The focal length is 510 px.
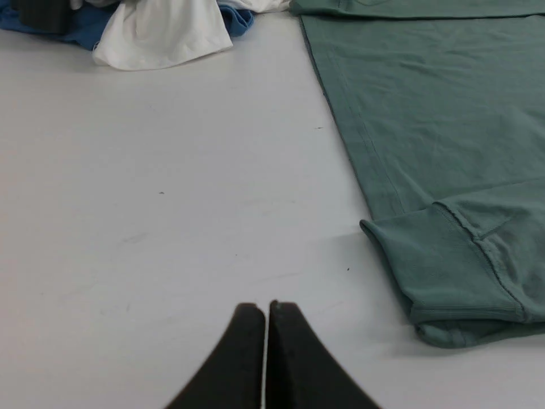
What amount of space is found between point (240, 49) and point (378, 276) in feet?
1.16

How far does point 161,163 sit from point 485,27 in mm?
397

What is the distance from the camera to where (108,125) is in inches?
17.95

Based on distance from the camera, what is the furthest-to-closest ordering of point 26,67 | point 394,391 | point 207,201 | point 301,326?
point 26,67 → point 207,201 → point 394,391 → point 301,326

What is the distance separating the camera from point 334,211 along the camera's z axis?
13.88 inches

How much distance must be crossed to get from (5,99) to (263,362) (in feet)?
1.66

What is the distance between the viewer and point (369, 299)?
11.55 inches

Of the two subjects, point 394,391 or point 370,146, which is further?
point 370,146

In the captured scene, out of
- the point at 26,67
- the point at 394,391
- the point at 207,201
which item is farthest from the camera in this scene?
the point at 26,67

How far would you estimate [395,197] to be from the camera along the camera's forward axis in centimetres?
36.2

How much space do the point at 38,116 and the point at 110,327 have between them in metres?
0.27

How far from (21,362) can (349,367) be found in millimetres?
172

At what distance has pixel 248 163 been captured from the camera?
0.40m

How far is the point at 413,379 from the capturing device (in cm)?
25.5

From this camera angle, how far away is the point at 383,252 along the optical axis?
1.046 feet

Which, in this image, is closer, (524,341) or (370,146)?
(524,341)

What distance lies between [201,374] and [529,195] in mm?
325

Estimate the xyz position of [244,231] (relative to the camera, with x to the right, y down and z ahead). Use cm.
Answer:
(-1.8, 1.8, 34.0)

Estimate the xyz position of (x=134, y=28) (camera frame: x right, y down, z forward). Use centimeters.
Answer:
(-15.3, -19.5, 56.7)

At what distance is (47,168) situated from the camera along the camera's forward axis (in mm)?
406

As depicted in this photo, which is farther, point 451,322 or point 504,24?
point 504,24

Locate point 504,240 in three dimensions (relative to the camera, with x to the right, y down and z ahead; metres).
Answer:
(0.138, 0.021, 0.312)

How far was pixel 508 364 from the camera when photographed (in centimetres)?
26.0
